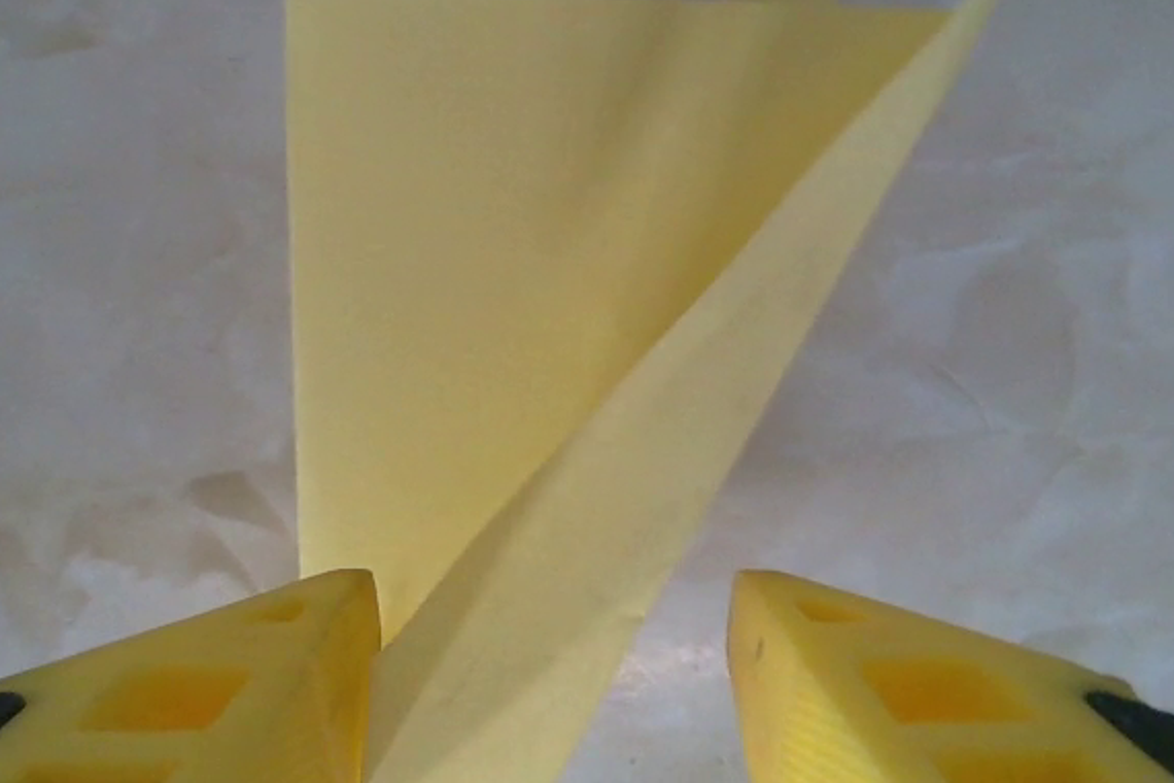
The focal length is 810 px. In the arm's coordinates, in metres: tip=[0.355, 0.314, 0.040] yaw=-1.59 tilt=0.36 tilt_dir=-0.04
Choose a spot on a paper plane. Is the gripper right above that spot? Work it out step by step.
Paper plane: at (511, 277)
Going straight down, the gripper lands at: (552, 521)
Error right in the picture: about -0.006 m
Error up in the picture: about 0.037 m
Picture right, in the arm's axes = (cos(yaw), sin(yaw)) = (cos(-1.59), sin(-1.59)) = (-0.019, -1.000)
Picture up, in the arm's axes = (-sin(yaw), cos(yaw)) = (1.000, -0.019)
Move = error right * picture right + error up * picture up = -0.006 * (-0.019, -1.000) + 0.037 * (1.000, -0.019) = (0.037, 0.005) m
Goal = tip + move = (0.355, 0.314) + (0.037, 0.005) = (0.392, 0.319) m
Length of the move = sqrt(0.037^2 + 0.005^2) = 0.037 m
Lined up (within 0.02 m)? 0.037 >= 0.02, so no
